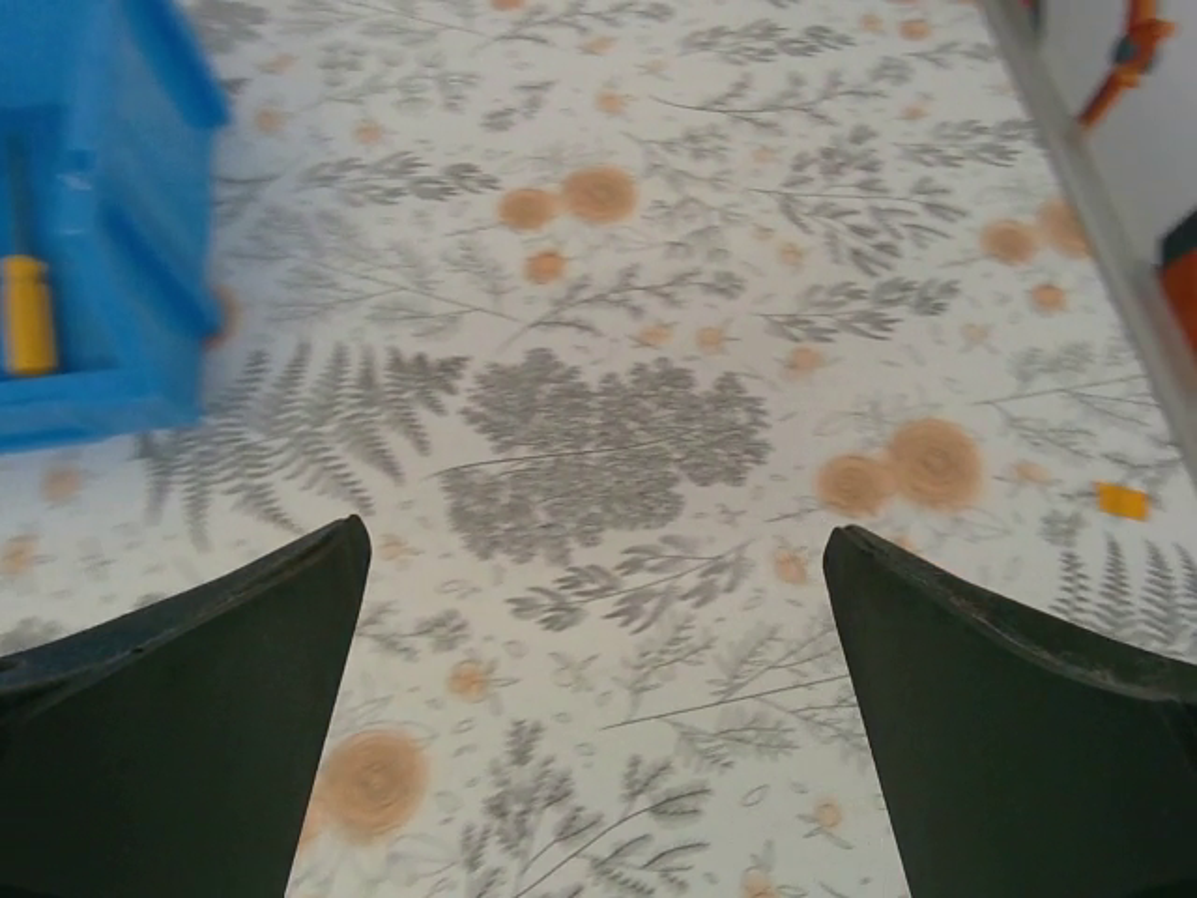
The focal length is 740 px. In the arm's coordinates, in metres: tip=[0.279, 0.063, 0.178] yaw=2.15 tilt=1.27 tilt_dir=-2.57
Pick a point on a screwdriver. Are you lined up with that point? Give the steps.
Screwdriver: pixel (30, 354)
Spot straight below the gripper: (597, 654)
Error right in the picture ≈ -0.260 m
Error up in the picture ≈ 0.127 m
Picture right, in the arm's axes = (cos(yaw), sin(yaw)) = (cos(2.15), sin(2.15)) = (-0.547, 0.837)
Picture up, in the arm's axes = (-sin(yaw), cos(yaw)) = (-0.837, -0.547)
Move = error right * picture right + error up * picture up = -0.260 * (-0.547, 0.837) + 0.127 * (-0.837, -0.547) = (0.036, -0.287) m
Goal = tip + move = (0.279, 0.063) + (0.036, -0.287) = (0.315, -0.224) m
Distance to move = sqrt(0.036^2 + (-0.287)^2) = 0.289 m
Lined up (within 0.02 m)? 0.289 >= 0.02, so no
